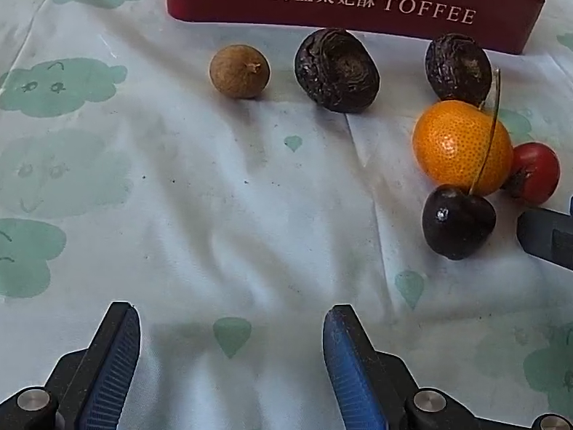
If the robot picked up the small brown fruit @ (241, 73), it would carry it to the orange fruit @ (451, 136) by moving it to the right in the frame.
The tomato @ (536, 172) is offset from the orange fruit @ (451, 136), in the camera's directions, by 4.4 cm right, 1.2 cm down and 0.3 cm forward.
Vertical direction of the tomato @ (536, 172) from the small brown fruit @ (241, 73) in the frame: down
